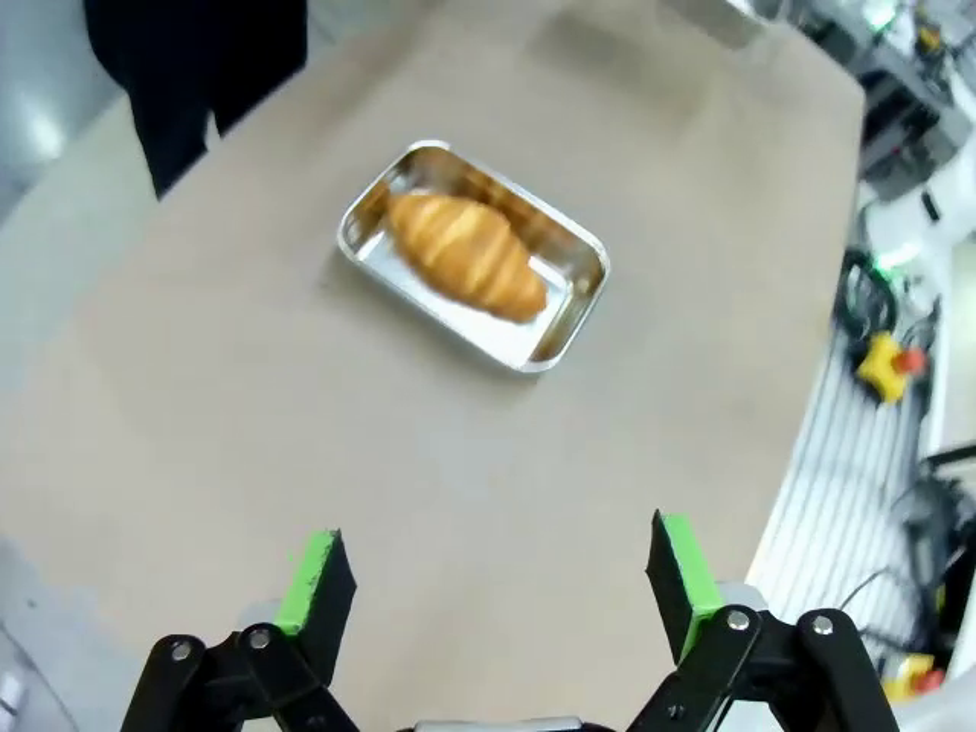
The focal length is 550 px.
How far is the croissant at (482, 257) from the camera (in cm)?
43.0
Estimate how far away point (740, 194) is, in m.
0.552
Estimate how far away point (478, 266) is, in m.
0.406
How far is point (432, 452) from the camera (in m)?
0.396
